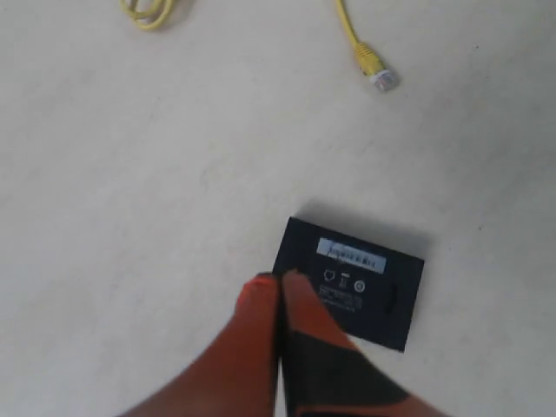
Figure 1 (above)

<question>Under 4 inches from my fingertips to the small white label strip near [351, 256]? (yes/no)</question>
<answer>No.</answer>
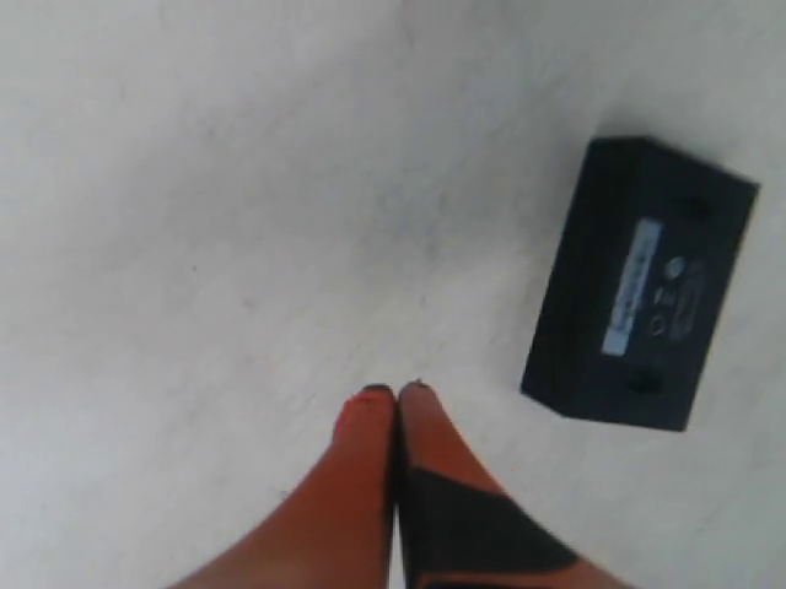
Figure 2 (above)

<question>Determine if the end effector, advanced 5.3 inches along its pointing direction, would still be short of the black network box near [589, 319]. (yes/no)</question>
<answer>No.</answer>
